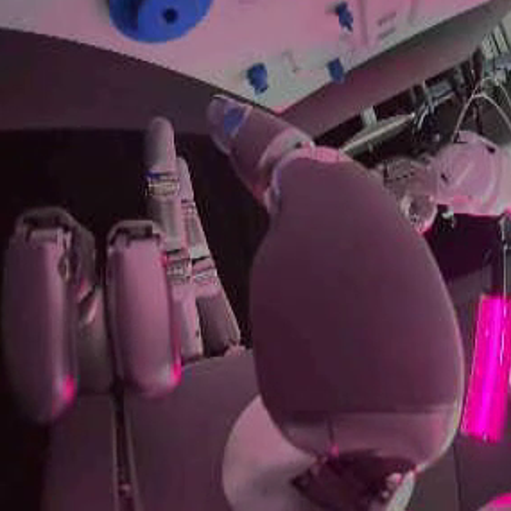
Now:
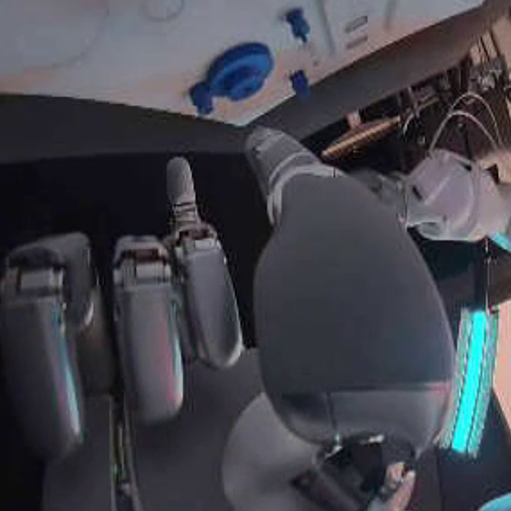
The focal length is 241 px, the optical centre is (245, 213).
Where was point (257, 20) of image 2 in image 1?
[313, 11]
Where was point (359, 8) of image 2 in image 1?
[390, 4]
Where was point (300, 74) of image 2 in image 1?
[336, 62]
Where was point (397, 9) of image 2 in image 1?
[419, 6]
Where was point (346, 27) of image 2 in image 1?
[379, 21]
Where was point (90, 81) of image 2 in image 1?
[174, 50]
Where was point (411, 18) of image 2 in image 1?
[430, 13]
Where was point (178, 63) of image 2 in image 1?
[246, 43]
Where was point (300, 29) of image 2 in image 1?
[346, 19]
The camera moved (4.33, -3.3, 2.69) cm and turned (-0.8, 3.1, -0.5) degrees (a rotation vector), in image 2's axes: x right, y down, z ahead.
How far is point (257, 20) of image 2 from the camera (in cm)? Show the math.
In image 1: (313, 11)
Lens distortion: too large to triangulate
Depth by eye ≈ 15.7 cm
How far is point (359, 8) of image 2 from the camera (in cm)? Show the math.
In image 1: (390, 4)
Lens distortion: too large to triangulate
Depth by eye ≈ 16.4 cm
